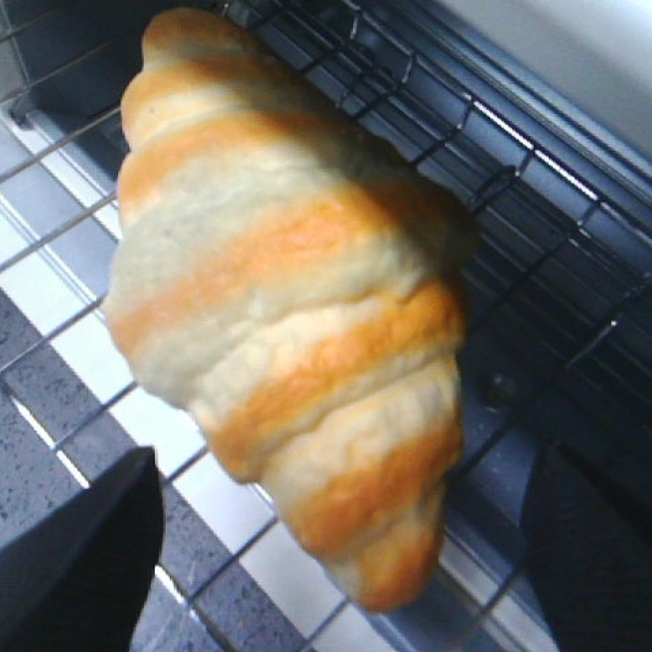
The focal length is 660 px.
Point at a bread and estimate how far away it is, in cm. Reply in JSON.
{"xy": [283, 302], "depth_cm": 12.1}
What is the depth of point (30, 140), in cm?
22.4
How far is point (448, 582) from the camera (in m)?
0.185
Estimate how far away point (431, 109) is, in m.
0.268
